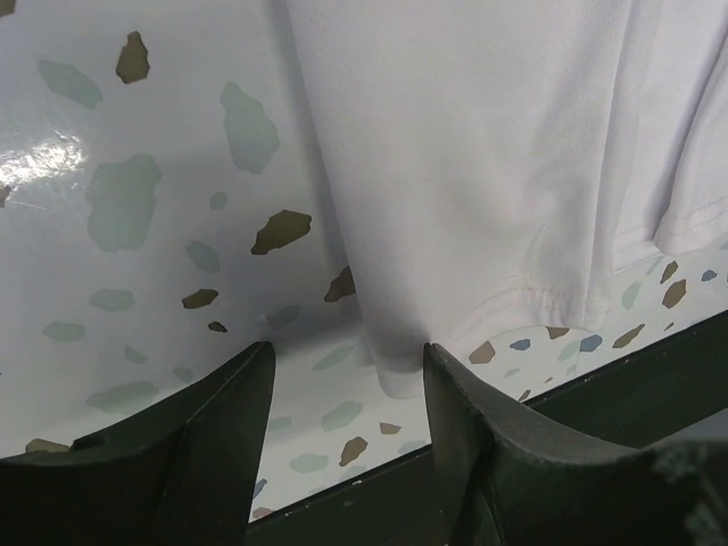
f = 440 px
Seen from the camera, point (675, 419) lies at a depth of 31 cm.
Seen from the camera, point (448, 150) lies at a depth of 13 cm.
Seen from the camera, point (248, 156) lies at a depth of 11 cm.
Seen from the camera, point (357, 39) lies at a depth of 10 cm.
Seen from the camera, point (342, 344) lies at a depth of 16 cm.
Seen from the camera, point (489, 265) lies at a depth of 16 cm.
